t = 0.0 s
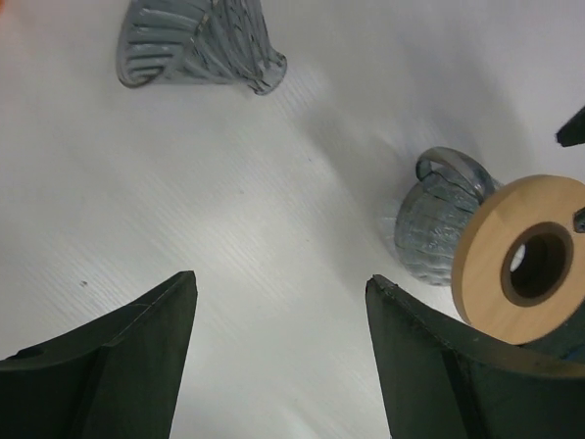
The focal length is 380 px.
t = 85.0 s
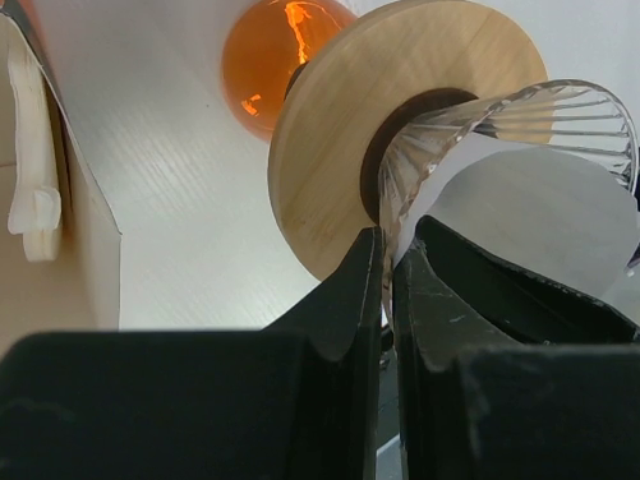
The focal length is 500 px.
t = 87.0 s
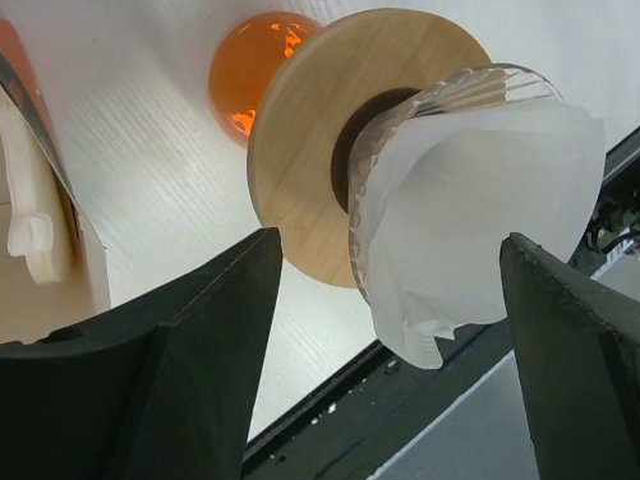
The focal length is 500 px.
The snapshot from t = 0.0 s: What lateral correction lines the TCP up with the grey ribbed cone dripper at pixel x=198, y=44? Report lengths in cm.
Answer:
left 5.5 cm
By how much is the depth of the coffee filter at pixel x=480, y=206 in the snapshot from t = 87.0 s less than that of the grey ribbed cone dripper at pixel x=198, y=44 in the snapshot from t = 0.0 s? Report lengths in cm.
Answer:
7.6 cm
